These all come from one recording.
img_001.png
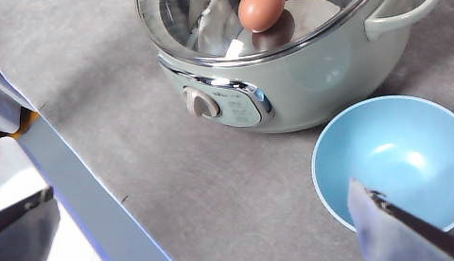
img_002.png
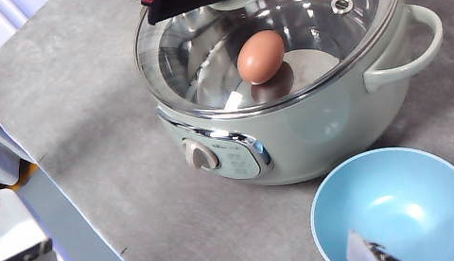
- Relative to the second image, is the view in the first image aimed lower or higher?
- lower
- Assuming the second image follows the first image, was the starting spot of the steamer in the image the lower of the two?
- no
